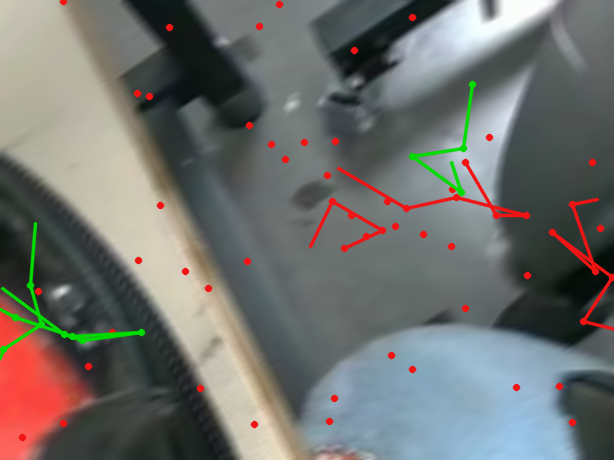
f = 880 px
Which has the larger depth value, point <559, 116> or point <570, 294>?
point <570, 294>
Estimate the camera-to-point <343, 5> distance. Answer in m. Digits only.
0.878
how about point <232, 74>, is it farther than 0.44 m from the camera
yes
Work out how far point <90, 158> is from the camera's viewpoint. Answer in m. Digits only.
0.179
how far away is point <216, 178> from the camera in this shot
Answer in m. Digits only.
1.006
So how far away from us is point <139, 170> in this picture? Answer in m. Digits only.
0.174
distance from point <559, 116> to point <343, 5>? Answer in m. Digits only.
0.494
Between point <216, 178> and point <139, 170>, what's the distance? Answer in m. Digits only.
0.835
